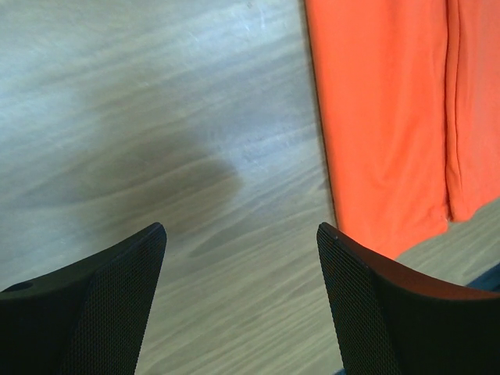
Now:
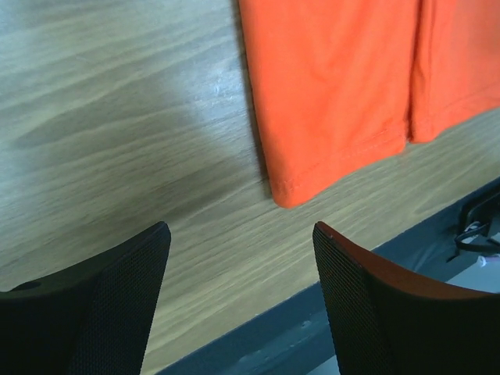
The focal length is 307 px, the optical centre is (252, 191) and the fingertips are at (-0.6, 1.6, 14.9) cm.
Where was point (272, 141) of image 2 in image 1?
[348, 234]
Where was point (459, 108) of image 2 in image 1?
[488, 191]
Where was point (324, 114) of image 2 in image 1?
[384, 211]
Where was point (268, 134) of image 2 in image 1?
[345, 230]
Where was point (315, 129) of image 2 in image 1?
[378, 222]
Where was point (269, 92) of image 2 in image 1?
[346, 202]
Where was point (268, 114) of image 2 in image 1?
[344, 214]
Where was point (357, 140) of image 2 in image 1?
[409, 225]
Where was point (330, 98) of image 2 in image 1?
[387, 200]
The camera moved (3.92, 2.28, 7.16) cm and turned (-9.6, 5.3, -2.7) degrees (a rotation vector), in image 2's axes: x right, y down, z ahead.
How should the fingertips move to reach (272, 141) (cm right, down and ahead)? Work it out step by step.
In image 1: (348, 234)
Lens distortion: small
Corrected for the turn = (348, 234) rotated by (9.6, -5.3, 2.7) degrees = (316, 186)
Disparity in y = 186 - 141 = 45 px
Pixels from centre = 186 - 191 = -5 px
Depth = (focal length × move down - pixels from centre × move ahead) / disparity = (307 × 2.28 - (-5) × 7.16) / 45 = (699.96 - (-35.8)) / 45 = 735.76 / 45 = 16.4 cm
Right of the camera = (x - centre x) × depth / focal length = (272 - 252) × 16.4 / 307 = 1.1 cm
Down from the camera = (y - centre y) × depth / focal length = (141 - 191) × 16.4 / 307 = -2.7 cm
From the fingertips = (right, down, depth) - fingertips = (1.1, -2.7, 16.4) - (-0.6, 1.6, 14.9) = (1.7, -4.3, 1.5) cm
Between the fingers? no
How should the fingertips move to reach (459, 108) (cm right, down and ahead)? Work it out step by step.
In image 1: (488, 191)
Lens distortion: small
Corrected for the turn = (488, 191) rotated by (9.6, -5.3, 2.7) degrees = (449, 151)
Disparity in y = 151 - 108 = 43 px
Pixels from centre = 151 - 191 = -40 px
Depth = (focal length × move down - pixels from centre × move ahead) / disparity = (307 × 2.28 - (-40) × 7.16) / 43 = (699.96 - (-286.4)) / 43 = 986.36 / 43 = 22.9 cm
Right of the camera ≈ 15.7 cm
Down from the camera ≈ -6.3 cm
From the fingertips = (right, down, depth) - fingertips = (15.7, -6.3, 22.9) - (-0.6, 1.6, 14.9) = (16.3, -7.9, 8.0) cm
Between the fingers? no
